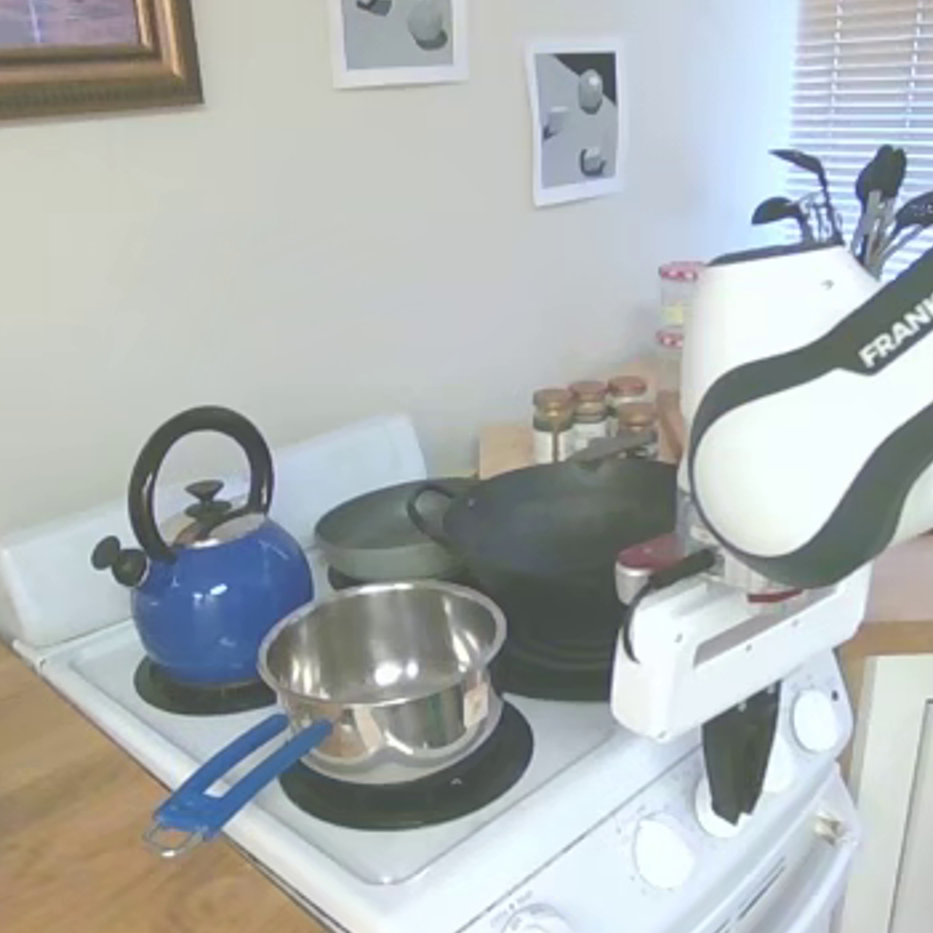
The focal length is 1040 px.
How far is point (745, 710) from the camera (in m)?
0.619
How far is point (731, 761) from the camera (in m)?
0.631
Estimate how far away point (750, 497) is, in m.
0.432
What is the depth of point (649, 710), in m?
0.557
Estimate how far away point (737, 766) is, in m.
0.629
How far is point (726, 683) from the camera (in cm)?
58.7
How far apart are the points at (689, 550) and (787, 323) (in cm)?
13.7
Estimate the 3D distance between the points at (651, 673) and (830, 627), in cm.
15.8
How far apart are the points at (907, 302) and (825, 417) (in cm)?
5.2
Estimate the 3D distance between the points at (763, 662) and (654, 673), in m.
0.093
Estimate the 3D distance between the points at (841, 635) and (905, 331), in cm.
31.6
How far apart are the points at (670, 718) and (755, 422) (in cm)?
20.0
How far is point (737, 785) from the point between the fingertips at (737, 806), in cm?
3.3
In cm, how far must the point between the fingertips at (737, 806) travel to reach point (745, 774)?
3.6
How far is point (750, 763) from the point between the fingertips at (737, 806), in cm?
4.0
